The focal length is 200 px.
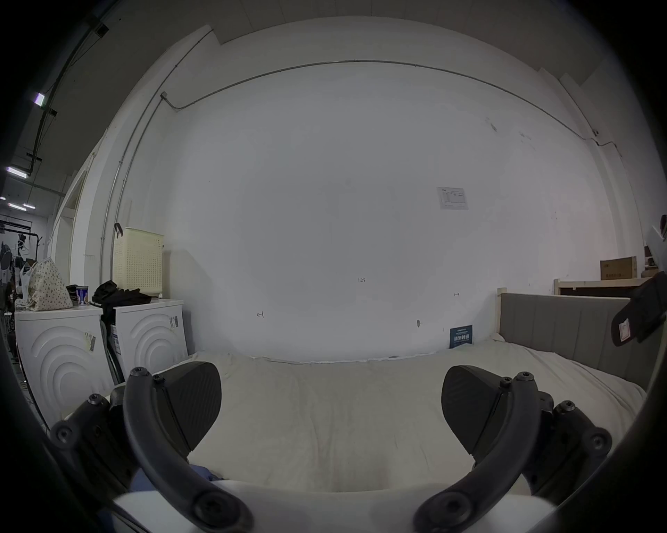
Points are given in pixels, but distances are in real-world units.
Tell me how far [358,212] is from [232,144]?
1196mm

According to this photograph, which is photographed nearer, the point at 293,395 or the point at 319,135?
the point at 293,395

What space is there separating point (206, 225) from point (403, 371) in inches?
62.01

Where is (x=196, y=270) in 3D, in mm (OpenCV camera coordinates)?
(-1023, 24, 1246)

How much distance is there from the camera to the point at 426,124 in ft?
3.872

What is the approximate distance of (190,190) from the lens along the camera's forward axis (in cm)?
129.5

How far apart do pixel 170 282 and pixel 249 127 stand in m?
1.445

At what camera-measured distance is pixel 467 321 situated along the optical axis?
1071 mm

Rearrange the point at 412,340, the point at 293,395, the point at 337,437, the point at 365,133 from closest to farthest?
the point at 337,437
the point at 293,395
the point at 412,340
the point at 365,133

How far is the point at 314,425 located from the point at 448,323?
996mm

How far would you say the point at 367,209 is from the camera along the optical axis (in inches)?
46.04

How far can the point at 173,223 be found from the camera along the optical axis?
4.243 feet

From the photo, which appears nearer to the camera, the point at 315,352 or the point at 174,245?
the point at 315,352

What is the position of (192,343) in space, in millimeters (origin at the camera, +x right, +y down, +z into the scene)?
(-1099, 588, 1213)

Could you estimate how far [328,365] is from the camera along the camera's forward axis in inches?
38.63

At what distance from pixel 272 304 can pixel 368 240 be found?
0.703 meters

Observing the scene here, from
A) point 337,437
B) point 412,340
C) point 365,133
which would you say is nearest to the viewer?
point 337,437

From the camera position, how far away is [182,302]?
1118 mm

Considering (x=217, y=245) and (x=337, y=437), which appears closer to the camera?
(x=337, y=437)

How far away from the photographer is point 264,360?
3.367 feet

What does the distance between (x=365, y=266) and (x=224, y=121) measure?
70.57 inches

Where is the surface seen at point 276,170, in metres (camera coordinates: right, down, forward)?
(-0.397, -0.676, 1.230)

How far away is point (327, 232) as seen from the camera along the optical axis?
1.178m
